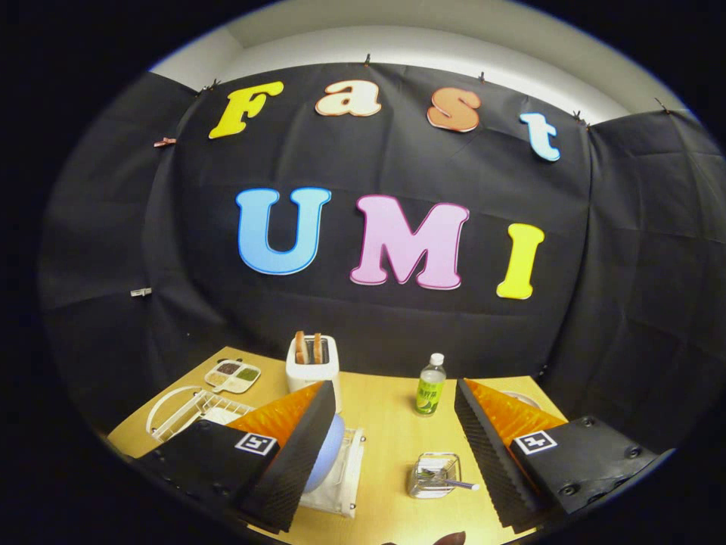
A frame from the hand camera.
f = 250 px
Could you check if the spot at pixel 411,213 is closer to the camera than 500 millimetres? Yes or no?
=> no
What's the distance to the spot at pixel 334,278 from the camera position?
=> 757 millimetres
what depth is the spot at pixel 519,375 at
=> 799 millimetres
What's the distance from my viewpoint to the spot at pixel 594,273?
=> 667 millimetres
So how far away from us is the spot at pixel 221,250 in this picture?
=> 755 millimetres
